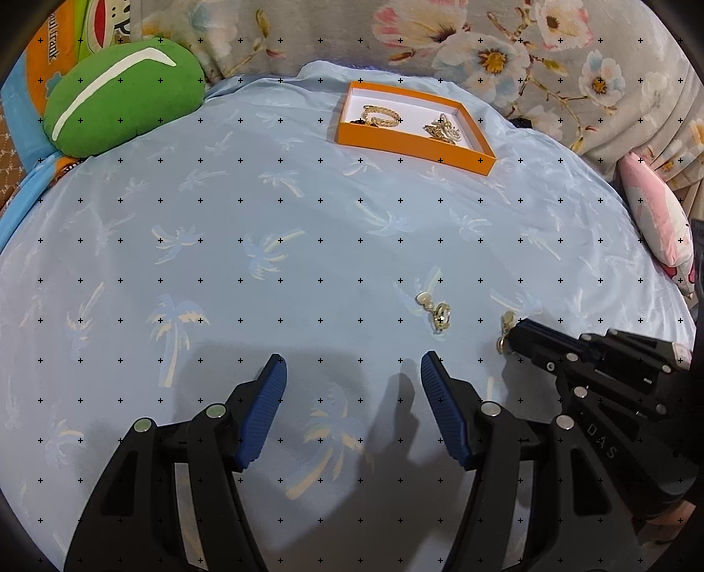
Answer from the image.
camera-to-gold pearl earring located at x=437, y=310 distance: 16 cm
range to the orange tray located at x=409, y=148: 30 cm
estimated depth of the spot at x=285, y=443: 10 cm
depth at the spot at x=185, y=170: 23 cm
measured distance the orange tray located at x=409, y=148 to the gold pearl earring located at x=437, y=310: 23 cm
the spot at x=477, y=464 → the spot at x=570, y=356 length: 9 cm
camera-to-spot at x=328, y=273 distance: 17 cm
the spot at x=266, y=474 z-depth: 9 cm
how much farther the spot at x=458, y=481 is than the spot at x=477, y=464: 4 cm
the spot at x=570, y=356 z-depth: 10 cm
